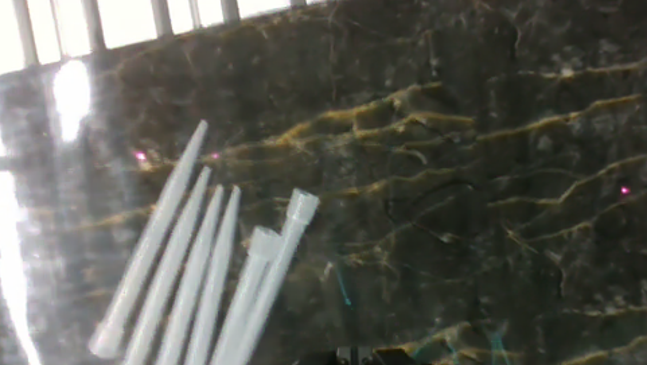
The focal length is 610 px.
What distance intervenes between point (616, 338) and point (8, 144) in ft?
1.263

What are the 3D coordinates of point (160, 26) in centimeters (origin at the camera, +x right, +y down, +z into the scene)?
(-9.4, -9.1, 36.4)

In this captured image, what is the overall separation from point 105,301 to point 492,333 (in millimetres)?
237

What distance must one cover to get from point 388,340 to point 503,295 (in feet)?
0.251

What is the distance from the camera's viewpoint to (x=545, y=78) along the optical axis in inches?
14.02

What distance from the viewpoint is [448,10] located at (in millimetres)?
356

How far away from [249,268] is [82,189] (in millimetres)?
109

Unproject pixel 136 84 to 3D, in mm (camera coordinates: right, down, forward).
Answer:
(-109, -57, 366)

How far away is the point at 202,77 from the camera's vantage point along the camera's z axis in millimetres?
364

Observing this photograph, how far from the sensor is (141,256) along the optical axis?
0.372 meters

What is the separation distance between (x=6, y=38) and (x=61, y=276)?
0.142 m

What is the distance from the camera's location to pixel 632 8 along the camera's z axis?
351mm

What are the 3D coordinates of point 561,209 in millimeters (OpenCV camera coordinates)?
(145, 16, 362)

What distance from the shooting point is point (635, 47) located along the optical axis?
1.156 feet

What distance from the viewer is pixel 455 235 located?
36.6cm

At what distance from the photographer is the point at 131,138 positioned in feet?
1.209

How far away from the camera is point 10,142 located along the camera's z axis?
0.371 m
